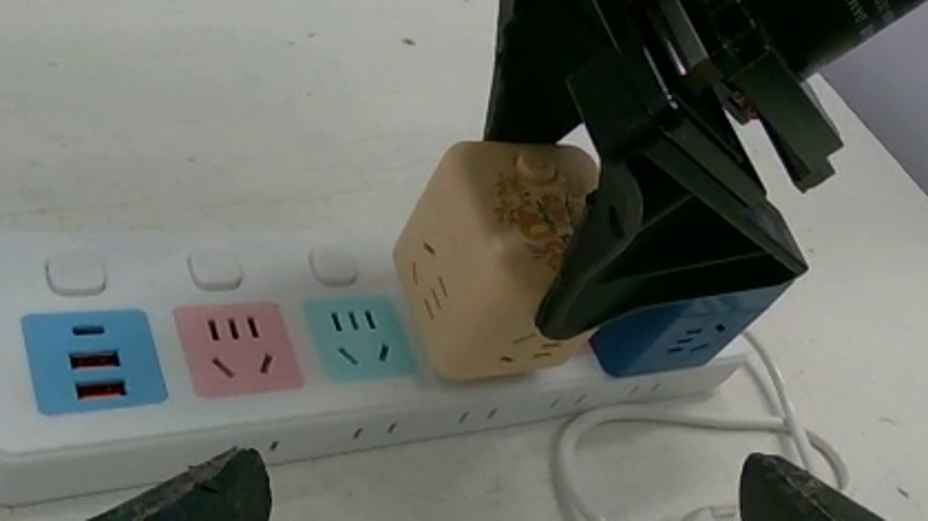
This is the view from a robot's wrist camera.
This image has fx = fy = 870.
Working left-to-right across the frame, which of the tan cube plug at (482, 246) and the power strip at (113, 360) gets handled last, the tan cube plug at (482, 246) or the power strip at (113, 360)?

the tan cube plug

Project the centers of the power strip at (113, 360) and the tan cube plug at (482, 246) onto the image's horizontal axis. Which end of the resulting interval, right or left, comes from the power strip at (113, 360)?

left

